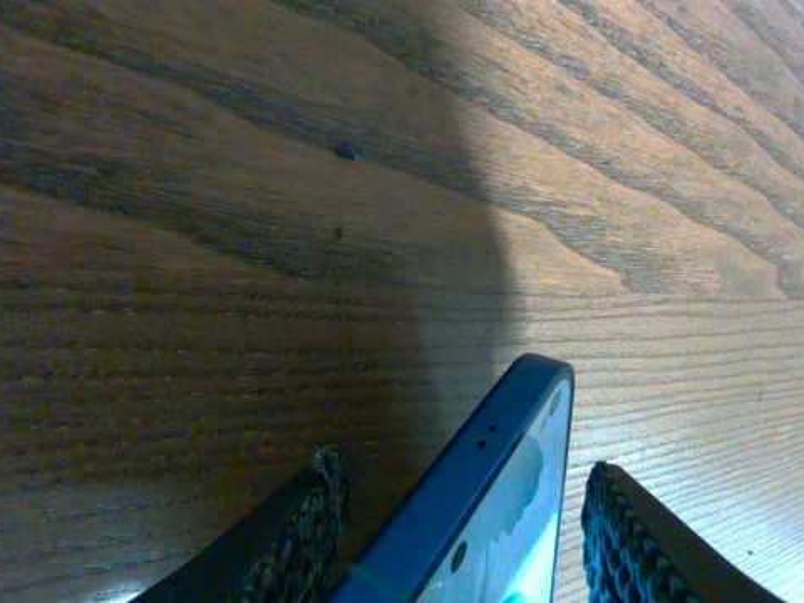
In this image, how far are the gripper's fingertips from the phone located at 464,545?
The distance separating the phone located at 464,545 from the fingertips is 0.032 m.
